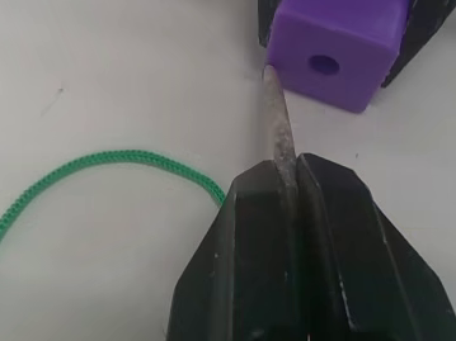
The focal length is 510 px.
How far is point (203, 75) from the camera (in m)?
0.143
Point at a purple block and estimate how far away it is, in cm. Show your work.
Pixel: (341, 15)
Edge pixels: (279, 5), (399, 44)
Apparent size = √((399 − 279)² + (44 − 5)²) = 126 px
Physical size ≈ 3.0 cm
Distance from the camera = focal length × physical size ÷ apparent size = 510 × 3.0 ÷ 126 = 12.1 cm
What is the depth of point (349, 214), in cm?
7.1
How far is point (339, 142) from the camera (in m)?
0.136
